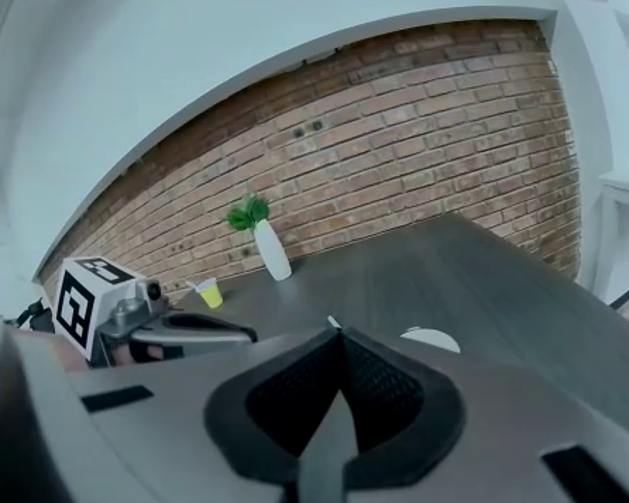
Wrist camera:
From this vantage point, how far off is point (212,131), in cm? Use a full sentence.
In this image, the depth of point (212,131) is roughly 74.5 centimetres.
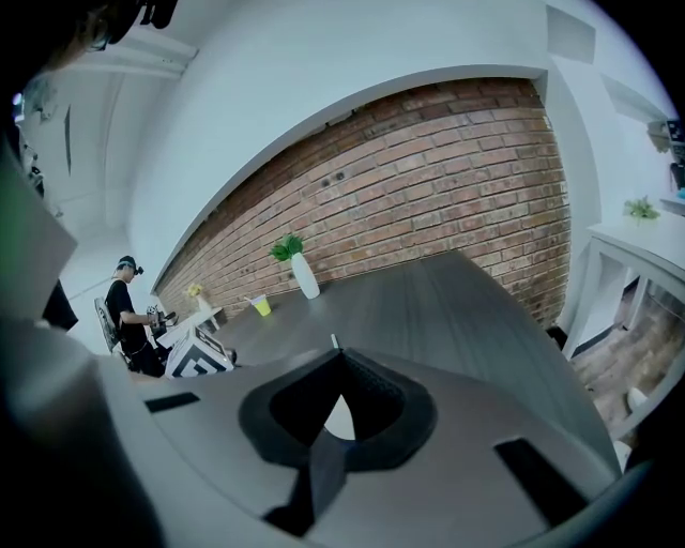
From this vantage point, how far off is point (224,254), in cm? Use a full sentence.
In this image, the depth of point (224,254) is roughly 103.0 centimetres.
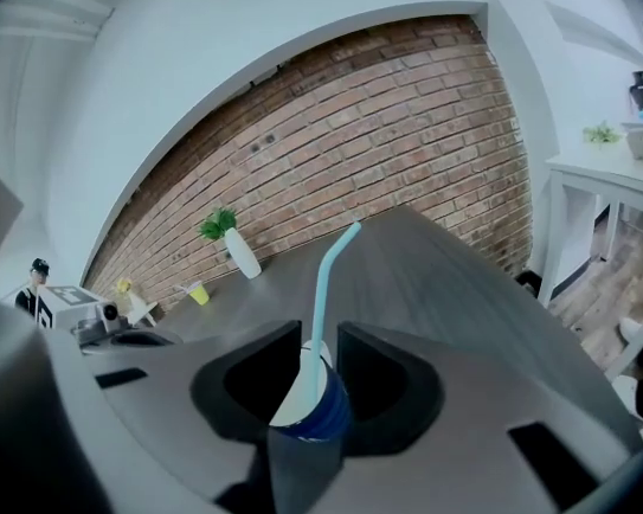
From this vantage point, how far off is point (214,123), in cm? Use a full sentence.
In this image, the depth of point (214,123) is roughly 55.9 centimetres.
